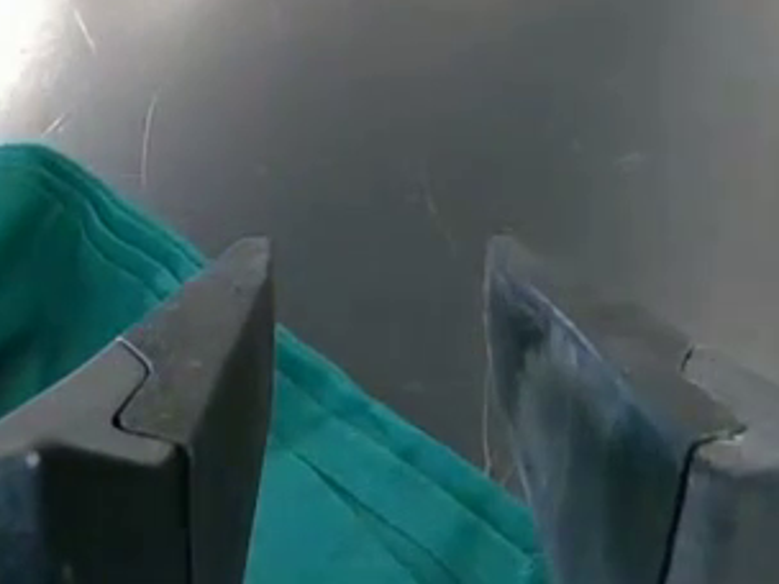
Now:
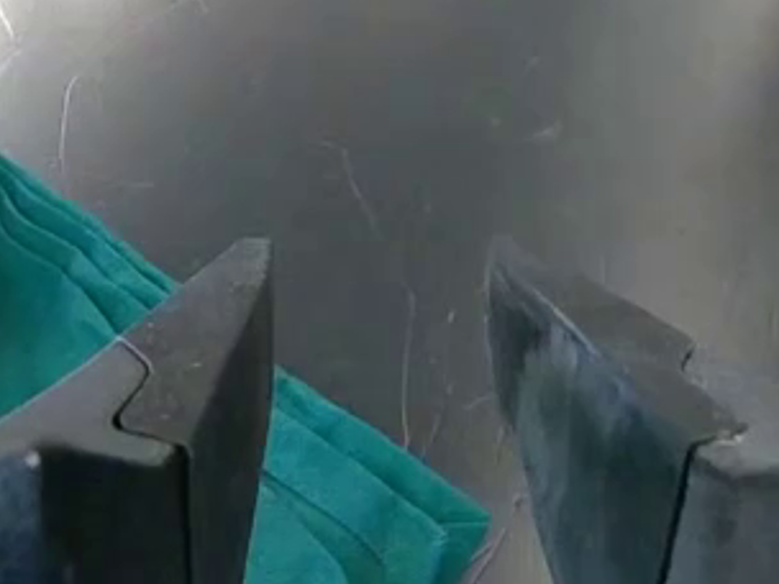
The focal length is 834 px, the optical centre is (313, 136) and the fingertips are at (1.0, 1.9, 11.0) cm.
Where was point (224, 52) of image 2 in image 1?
[300, 73]
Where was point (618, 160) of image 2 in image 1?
[700, 188]
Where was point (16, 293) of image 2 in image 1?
[102, 305]
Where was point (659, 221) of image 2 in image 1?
[744, 250]
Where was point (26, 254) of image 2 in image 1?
[112, 268]
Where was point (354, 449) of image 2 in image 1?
[437, 473]
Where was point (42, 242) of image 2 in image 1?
[126, 256]
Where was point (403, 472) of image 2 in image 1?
[487, 499]
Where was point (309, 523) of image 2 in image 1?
[393, 547]
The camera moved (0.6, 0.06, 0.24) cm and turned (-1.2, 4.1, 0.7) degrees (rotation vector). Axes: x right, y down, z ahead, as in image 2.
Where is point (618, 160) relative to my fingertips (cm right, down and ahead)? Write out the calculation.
Match in image 1: (700, 188)
Lens distortion: small, but there's too little parallax to triangulate reliably
Depth ≈ 27.0 cm
Right of the camera = (x − centre x) × depth ÷ focal length = (618 − 313) × 27.0 ÷ 834 = 9.9 cm
Down from the camera = (y − centre y) × depth ÷ focal length = (160 − 136) × 27.0 ÷ 834 = 0.8 cm
Offset = (right, down, depth) − fingertips = (9.9, 0.8, 27.0) − (1.0, 1.9, 11.0) = (8.9, -1.1, 16.0) cm
Between the fingers? no
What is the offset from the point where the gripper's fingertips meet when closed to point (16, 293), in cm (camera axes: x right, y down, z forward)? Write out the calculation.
Match in image 1: (102, 305)
Lens distortion: small
Corrected for the turn = (102, 305) rotated by (1.2, -4.1, -0.7) degrees = (40, 293)
Shift in x = 40 − 16 = 24 px
Pixels from centre = 40 − 313 = -273 px
Depth = (focal length × move right − pixels from centre × move ahead) ÷ shift = (834 × 0.6 − (-273) × 0.24) ÷ 24 = (500.4 − (-65.52)) ÷ 24 = 565.92 ÷ 24 = 23.6 cm
Right of the camera = (x − centre x) × depth ÷ focal length = (16 − 313) × 23.6 ÷ 834 = -8.4 cm
Down from the camera = (y − centre y) × depth ÷ focal length = (293 − 136) × 23.6 ÷ 834 = 4.4 cm
Offset = (right, down, depth) − fingertips = (-8.4, 4.4, 23.6) − (1.0, 1.9, 11.0) = (-9.4, 2.5, 12.6) cm
Between the fingers? no
